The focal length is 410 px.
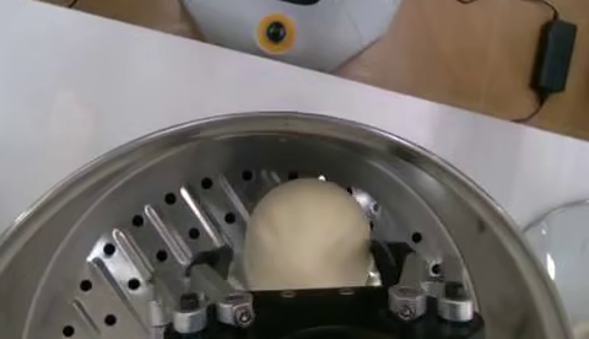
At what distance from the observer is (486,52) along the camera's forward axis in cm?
120.5

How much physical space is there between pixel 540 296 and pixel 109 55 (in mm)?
367

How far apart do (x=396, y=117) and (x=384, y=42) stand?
2.710 feet

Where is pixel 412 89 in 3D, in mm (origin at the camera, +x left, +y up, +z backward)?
(-342, 232, -1171)

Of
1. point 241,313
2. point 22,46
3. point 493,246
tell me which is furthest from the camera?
point 22,46

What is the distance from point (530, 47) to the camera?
1226 millimetres

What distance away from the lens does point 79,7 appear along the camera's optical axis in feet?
3.48

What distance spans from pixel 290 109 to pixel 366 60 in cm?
82.7

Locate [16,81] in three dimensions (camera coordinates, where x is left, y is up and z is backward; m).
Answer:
(0.249, 0.078, -0.350)

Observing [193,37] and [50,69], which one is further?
[193,37]

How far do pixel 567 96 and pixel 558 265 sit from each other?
3.435ft

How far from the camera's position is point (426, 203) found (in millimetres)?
248

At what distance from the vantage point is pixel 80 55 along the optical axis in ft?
1.17

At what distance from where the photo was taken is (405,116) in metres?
0.41

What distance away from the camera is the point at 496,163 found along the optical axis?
0.42 meters

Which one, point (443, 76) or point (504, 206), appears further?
point (443, 76)

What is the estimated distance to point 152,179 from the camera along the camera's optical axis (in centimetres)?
22.9

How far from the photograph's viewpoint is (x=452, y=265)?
257mm

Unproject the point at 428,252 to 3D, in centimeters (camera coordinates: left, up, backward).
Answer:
(-8.5, -5.2, -25.8)

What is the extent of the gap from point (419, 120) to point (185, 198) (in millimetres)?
266

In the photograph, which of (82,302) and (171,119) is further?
(171,119)

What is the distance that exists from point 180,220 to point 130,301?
0.06 m

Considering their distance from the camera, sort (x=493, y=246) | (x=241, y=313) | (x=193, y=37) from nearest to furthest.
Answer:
(x=241, y=313)
(x=493, y=246)
(x=193, y=37)
